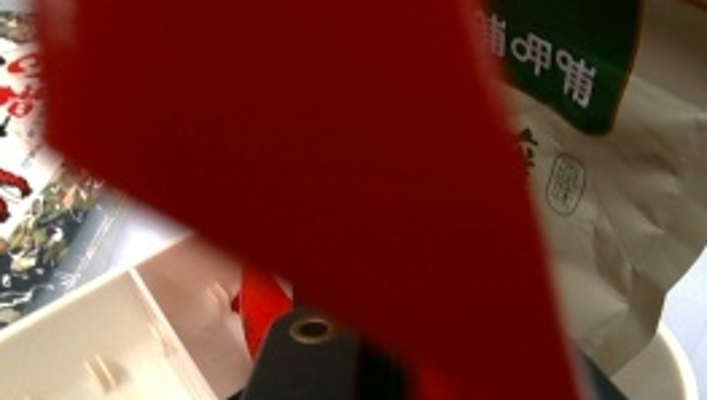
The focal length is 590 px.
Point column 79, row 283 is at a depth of 23.3 cm.
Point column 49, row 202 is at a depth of 25.0 cm.
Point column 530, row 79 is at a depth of 9.5 cm.
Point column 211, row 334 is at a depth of 22.2 cm.
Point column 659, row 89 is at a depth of 8.5 cm.
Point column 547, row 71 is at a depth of 9.3 cm.
